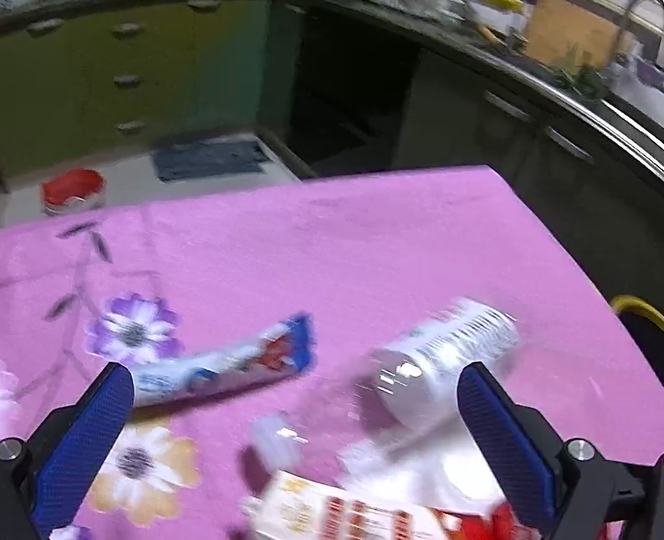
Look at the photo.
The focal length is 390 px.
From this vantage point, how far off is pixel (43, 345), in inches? 8.2 inches
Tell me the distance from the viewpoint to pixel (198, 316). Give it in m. 0.256 meters
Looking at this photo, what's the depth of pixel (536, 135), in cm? 78.9 centimeters
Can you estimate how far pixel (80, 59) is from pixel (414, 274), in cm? 152.4 centimeters
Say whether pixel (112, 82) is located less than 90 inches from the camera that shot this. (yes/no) yes
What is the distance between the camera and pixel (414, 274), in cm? 32.7 centimeters
